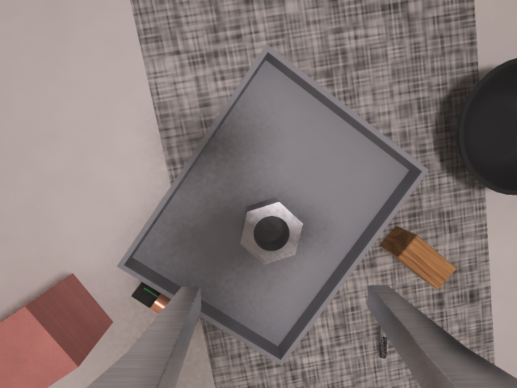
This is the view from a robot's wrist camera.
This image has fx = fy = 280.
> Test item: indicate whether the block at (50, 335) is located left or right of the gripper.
left
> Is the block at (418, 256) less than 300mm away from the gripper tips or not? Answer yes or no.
Yes.
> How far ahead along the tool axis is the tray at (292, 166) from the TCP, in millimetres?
107
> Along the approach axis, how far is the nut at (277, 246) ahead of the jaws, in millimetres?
91
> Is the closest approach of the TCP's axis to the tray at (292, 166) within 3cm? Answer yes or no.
No.
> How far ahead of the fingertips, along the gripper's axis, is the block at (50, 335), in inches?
2.1
